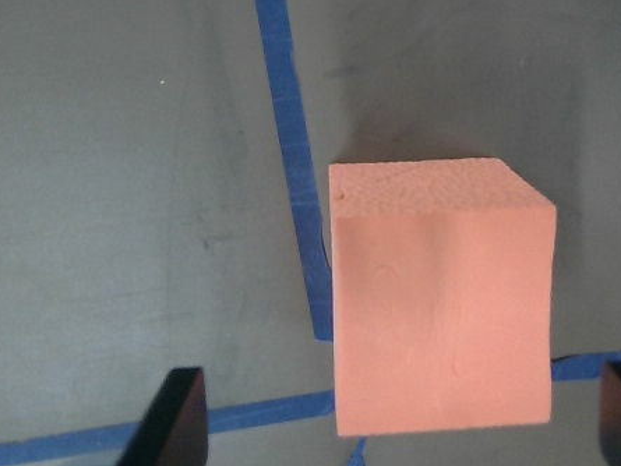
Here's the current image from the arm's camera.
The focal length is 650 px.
Question: Fingertips to the orange block, what's the distance?
1. 0.048 m
2. 0.025 m
Answer: 2. 0.025 m

